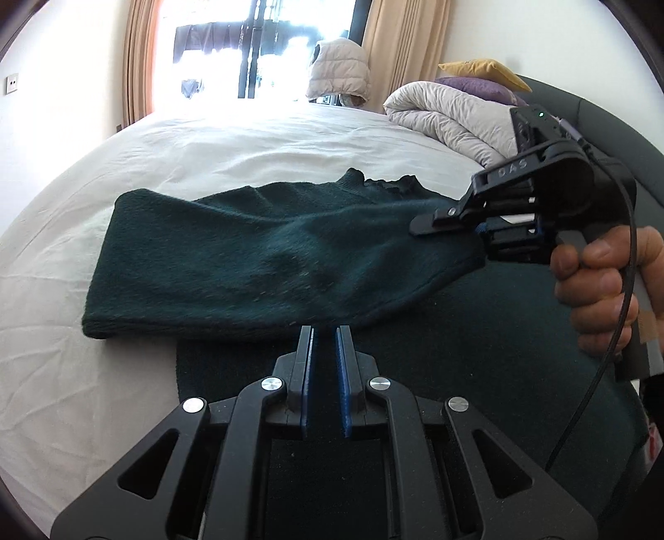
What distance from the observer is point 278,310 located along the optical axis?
14.3 cm

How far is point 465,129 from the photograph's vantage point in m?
0.909

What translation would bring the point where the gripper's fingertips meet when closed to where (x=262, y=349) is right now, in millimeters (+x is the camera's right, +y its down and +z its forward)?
(-34, 10, 2)

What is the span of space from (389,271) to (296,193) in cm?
14.2

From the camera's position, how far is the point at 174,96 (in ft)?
7.510

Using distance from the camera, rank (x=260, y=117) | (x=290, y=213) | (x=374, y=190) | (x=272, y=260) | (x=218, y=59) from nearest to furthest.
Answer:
(x=272, y=260) → (x=290, y=213) → (x=374, y=190) → (x=260, y=117) → (x=218, y=59)

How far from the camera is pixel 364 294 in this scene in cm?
16.1

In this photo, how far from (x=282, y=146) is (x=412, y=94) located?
3.552 ft

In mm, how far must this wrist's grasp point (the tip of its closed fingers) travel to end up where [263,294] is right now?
47

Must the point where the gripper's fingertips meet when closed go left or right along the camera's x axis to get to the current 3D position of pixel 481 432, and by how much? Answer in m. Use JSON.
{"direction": "right", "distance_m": 0.044}

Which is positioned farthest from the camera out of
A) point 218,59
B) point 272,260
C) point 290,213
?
point 218,59

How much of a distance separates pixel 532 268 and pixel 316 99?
2170 millimetres

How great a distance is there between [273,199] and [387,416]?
231 mm

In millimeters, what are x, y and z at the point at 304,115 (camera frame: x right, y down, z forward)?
(-71, -533, 783)

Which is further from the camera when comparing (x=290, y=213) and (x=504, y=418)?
(x=290, y=213)

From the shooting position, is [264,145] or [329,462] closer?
[329,462]

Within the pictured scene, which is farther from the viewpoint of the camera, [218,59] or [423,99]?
[218,59]

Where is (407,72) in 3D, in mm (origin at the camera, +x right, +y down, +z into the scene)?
(769, -1826, 1796)

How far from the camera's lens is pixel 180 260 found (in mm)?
163

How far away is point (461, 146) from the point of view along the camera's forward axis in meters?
0.928

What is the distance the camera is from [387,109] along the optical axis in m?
1.255

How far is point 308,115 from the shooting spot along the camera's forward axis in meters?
0.797

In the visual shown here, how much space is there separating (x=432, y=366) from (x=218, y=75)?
363.5 cm

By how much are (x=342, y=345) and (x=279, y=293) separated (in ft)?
0.207

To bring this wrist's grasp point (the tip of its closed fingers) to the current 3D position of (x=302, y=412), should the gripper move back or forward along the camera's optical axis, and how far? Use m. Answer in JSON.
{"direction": "back", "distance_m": 0.061}

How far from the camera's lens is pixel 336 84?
66.14 inches

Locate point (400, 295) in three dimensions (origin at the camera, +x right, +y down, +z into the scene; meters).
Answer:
(0.049, 0.018, 0.163)
